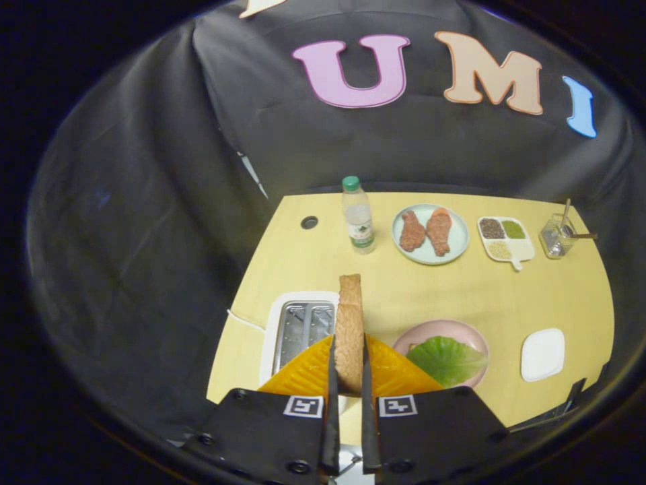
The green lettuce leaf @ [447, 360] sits 30.2 cm from the camera.
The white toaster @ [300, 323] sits 31.1 cm from the camera.
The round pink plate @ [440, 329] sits 35.4 cm from the camera.
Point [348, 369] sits 9.5 cm from the camera.
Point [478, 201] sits 57.8 cm from the camera.
